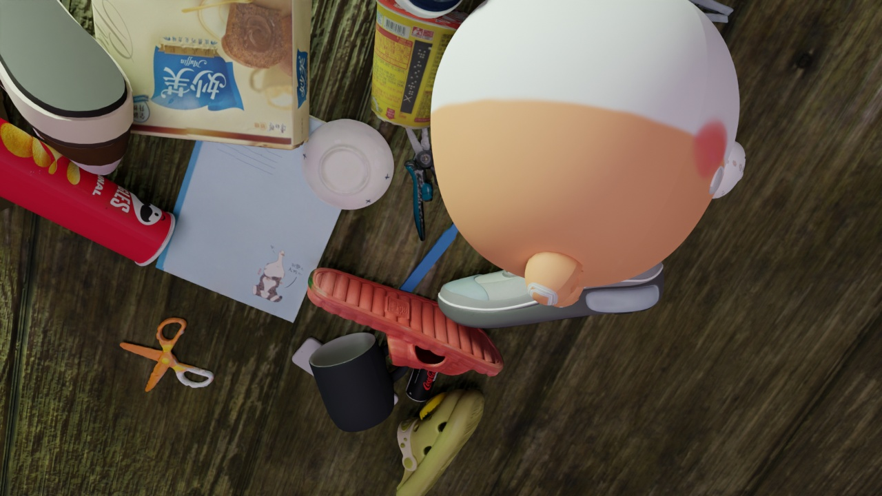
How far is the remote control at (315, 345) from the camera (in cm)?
82.7
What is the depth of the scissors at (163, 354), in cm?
82.2
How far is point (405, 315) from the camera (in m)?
0.713
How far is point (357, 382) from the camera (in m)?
0.740
